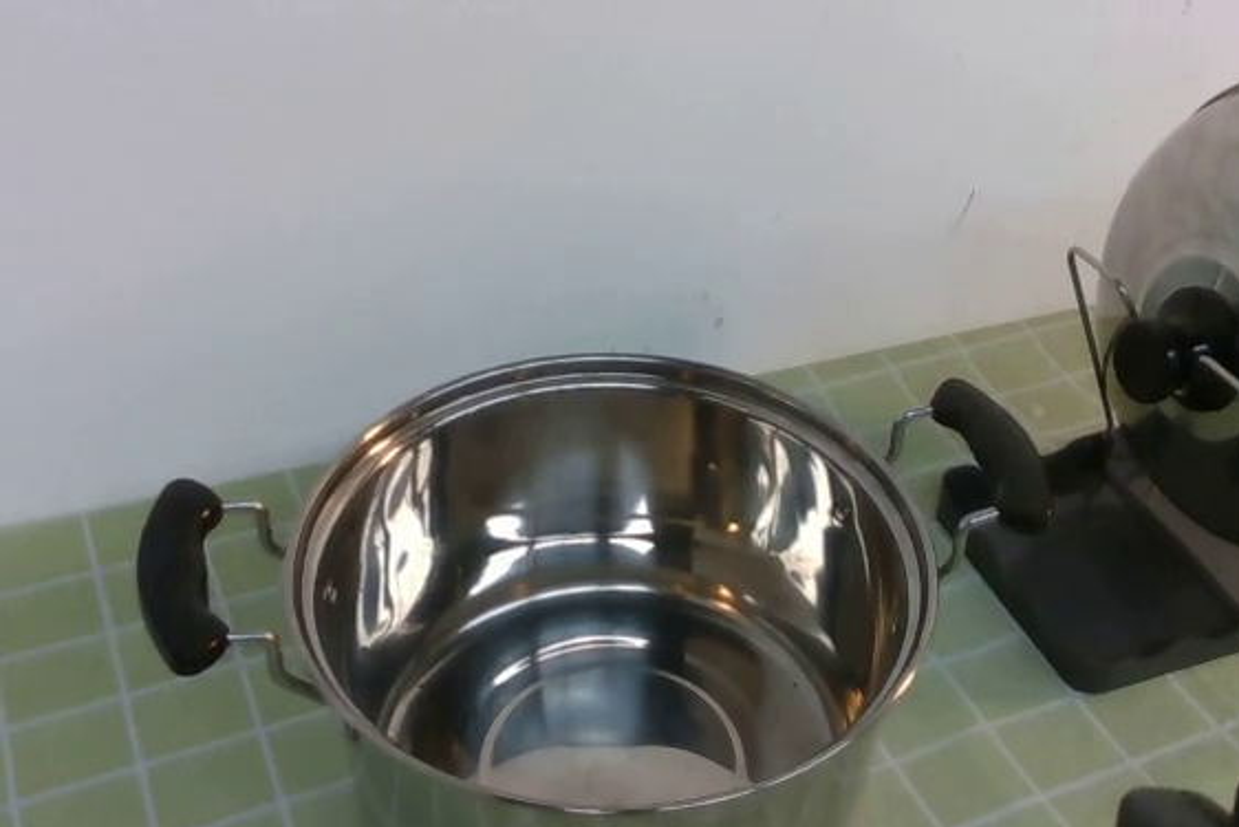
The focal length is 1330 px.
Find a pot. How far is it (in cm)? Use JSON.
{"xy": [609, 600], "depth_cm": 62.0}
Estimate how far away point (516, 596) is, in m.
0.610
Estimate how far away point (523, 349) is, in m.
0.713
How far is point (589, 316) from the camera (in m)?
0.716
